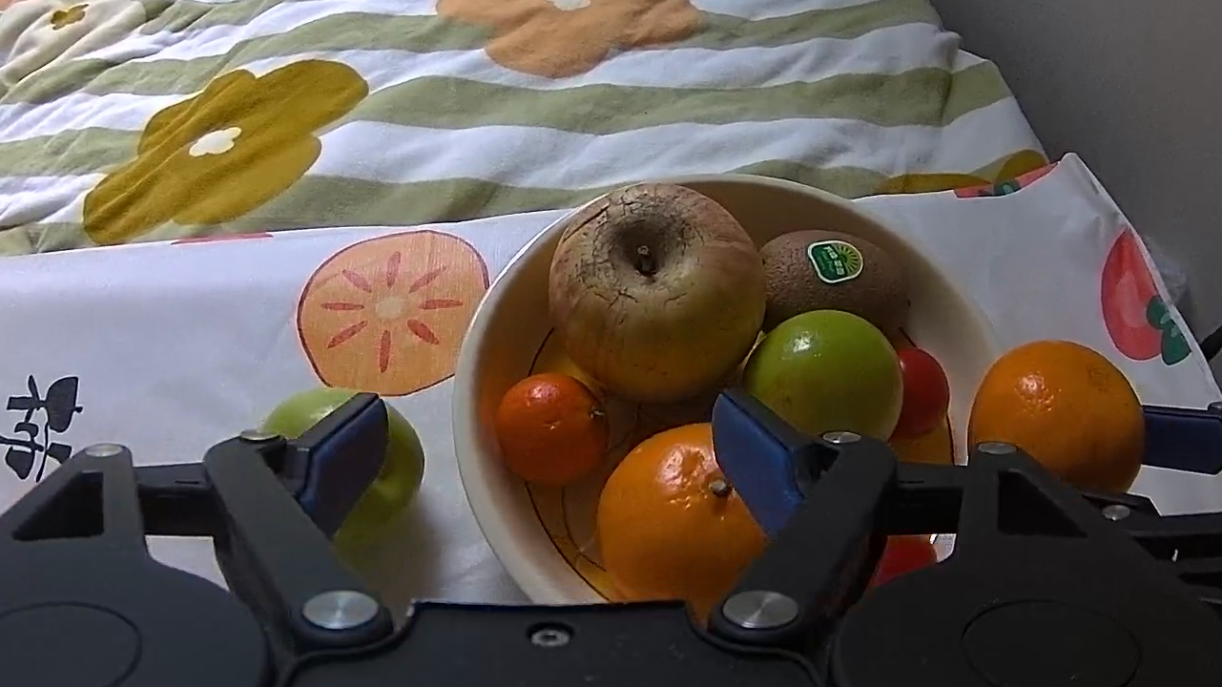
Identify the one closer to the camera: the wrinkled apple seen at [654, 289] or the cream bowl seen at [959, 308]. Going with the wrinkled apple.
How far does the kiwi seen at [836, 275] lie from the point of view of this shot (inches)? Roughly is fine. It's roughly 9 inches from the lens.
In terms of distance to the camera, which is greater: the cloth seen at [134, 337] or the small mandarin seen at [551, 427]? The cloth lies farther out.
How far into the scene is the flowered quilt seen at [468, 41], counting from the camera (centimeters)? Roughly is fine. Close to 73 centimeters.
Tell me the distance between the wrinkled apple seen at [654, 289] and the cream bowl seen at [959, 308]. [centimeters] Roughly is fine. About 13 centimeters apart.
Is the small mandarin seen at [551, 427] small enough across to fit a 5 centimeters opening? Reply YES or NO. YES
